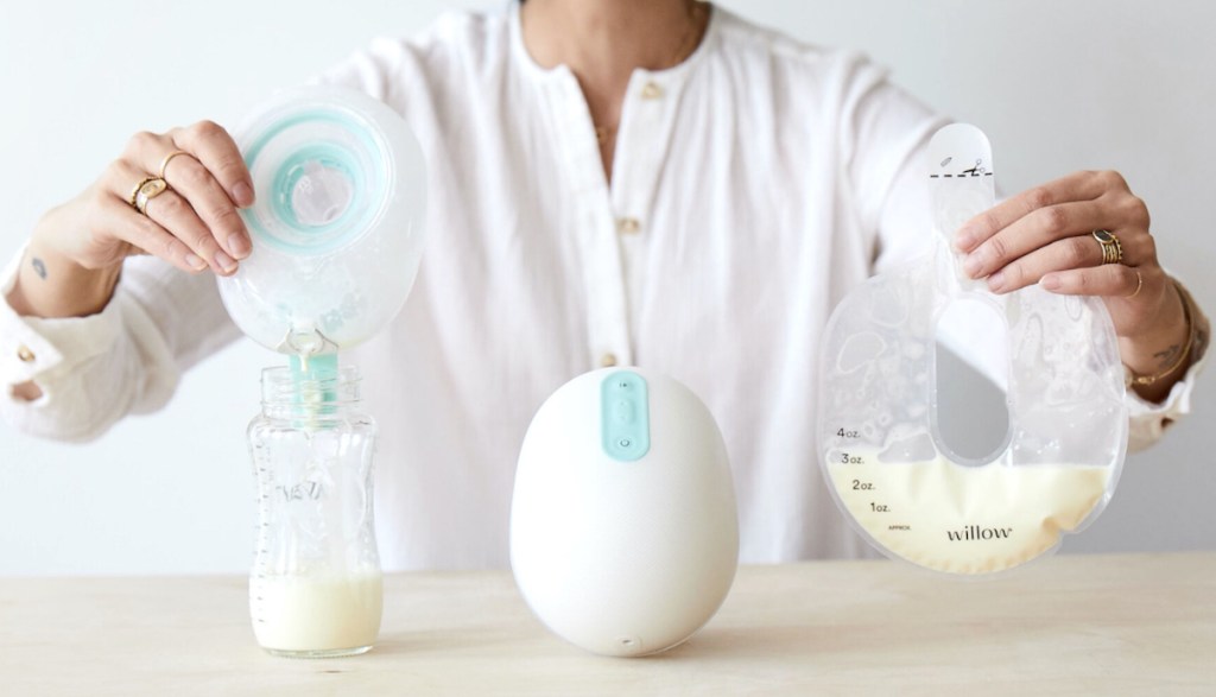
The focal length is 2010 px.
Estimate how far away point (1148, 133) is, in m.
1.325
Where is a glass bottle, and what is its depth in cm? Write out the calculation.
Pixel: (314, 514)
Edge pixels: (309, 361), (318, 656)
Apparent size = √((318 − 309)² + (656 − 361)²) = 295 px
True size ≈ 11.7 cm
Depth = focal length × true size / apparent size = 2010 × 11.7 / 295 = 79.7 cm
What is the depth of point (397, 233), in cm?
79.5
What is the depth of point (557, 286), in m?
1.183
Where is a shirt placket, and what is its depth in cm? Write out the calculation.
Pixel: (614, 204)
Edge pixels: (607, 365), (637, 70)
Apparent size = √((637 − 607)² + (365 − 70)²) = 297 px
True size ≈ 17.4 cm
Depth = focal length × true size / apparent size = 2010 × 17.4 / 297 = 117.8 cm
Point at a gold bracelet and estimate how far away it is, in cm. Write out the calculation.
Pixel: (1184, 349)
Edge pixels: (1146, 386), (1189, 299)
Apparent size = √((1189 − 1146)² + (386 − 299)²) = 97 px
True size ≈ 4.8 cm
Depth = focal length × true size / apparent size = 2010 × 4.8 / 97 = 99.5 cm
